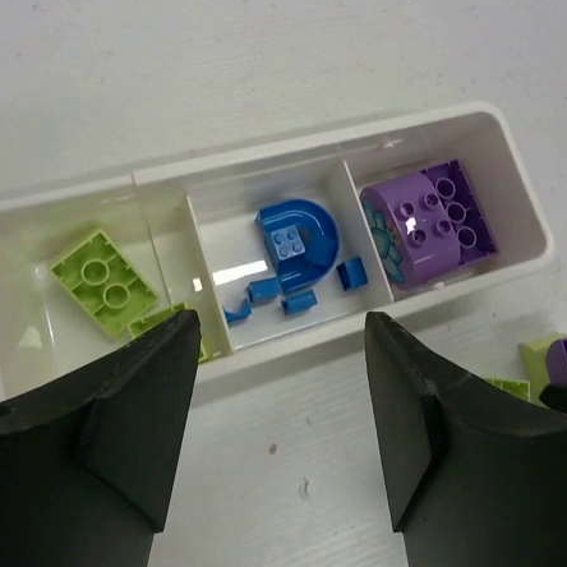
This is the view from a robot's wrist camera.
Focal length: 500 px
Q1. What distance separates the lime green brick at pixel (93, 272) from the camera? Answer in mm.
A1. 248 mm.

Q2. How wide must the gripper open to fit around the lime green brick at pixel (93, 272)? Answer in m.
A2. 0.031 m.

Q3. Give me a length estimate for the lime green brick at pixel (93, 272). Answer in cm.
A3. 4.7 cm.

